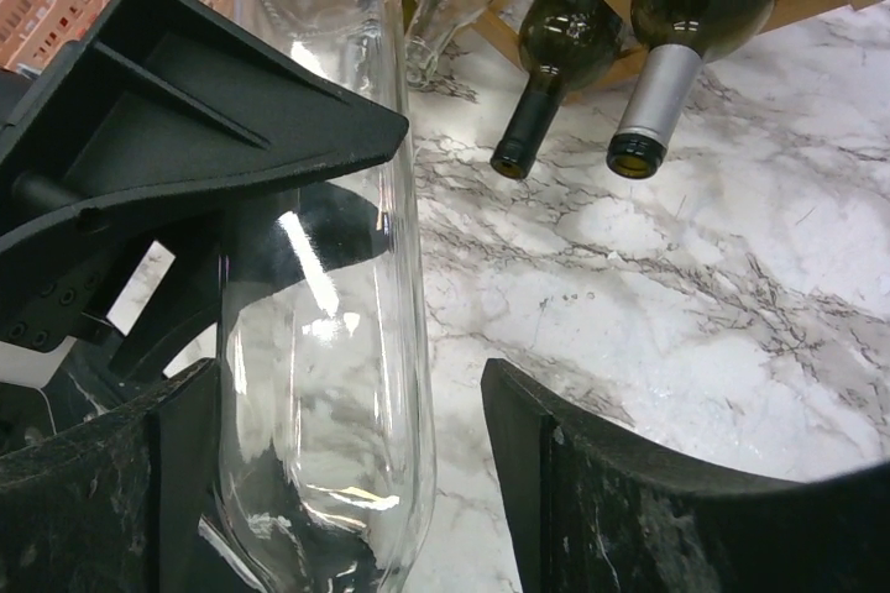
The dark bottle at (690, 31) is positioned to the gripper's right.
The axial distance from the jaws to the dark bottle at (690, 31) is 0.212 m.
